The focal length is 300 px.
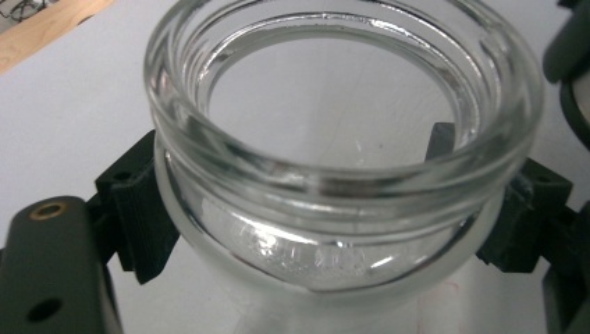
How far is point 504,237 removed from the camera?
7.8 cm

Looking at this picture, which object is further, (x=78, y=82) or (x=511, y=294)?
(x=78, y=82)

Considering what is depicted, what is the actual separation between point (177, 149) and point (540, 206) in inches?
3.71

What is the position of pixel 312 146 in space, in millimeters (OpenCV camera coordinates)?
(12, -14, 213)

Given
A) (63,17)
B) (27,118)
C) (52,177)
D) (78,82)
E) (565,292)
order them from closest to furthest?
(565,292), (52,177), (27,118), (78,82), (63,17)

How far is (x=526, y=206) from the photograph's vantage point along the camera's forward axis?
0.239 ft

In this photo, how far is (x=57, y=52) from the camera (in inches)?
11.65

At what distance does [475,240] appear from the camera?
0.077 meters

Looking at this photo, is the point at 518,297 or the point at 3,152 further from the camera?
the point at 3,152

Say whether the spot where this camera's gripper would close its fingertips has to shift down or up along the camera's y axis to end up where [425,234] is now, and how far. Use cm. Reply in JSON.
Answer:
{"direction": "down", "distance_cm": 2.2}

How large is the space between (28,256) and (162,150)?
0.128ft

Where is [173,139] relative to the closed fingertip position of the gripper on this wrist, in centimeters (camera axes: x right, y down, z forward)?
(-3.9, -0.3, -2.2)

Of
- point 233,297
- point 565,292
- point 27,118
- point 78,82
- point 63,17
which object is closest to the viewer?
point 565,292

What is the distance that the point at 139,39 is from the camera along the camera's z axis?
0.315 metres

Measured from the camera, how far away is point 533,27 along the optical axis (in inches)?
13.13

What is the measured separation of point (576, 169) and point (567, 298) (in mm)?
233

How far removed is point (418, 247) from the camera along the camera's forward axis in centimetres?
7.7

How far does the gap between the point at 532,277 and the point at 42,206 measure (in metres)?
0.239

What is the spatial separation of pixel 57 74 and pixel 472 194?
0.346 meters

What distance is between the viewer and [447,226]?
78mm

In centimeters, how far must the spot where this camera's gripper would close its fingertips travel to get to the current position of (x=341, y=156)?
10.2

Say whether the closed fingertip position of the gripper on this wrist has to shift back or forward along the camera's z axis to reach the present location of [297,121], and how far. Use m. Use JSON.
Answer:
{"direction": "forward", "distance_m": 0.117}

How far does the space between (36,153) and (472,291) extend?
31.6 centimetres

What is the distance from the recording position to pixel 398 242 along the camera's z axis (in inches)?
3.00

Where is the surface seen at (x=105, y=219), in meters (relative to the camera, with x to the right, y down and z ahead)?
(-0.046, 0.013, 0.073)

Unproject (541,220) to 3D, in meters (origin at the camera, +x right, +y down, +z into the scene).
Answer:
(0.061, 0.013, 0.074)

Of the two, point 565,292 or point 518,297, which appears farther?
point 518,297
